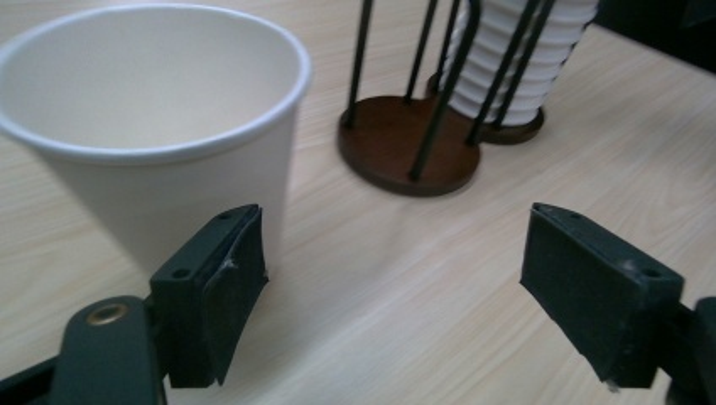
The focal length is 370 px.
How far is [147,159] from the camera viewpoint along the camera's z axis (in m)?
0.095

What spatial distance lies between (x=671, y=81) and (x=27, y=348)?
617mm

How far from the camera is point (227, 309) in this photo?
7.3cm

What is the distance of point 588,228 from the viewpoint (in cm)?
8.0

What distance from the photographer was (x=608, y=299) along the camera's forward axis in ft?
0.223

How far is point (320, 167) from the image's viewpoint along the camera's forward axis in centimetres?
25.1

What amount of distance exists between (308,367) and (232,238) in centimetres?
10.6

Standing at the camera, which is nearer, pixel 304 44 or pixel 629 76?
pixel 304 44

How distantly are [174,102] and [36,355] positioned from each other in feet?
0.392

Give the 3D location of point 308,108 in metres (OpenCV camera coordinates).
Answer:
(-0.041, -0.076, 0.297)

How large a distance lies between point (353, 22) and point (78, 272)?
1.233 feet

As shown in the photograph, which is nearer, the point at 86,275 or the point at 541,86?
the point at 86,275

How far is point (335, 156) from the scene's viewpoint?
26.1 centimetres

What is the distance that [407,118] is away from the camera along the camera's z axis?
28.4 centimetres

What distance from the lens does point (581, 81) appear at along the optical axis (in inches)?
15.83

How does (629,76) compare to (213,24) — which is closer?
(213,24)

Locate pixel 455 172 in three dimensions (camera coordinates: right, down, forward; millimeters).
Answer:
(65, -20, 248)
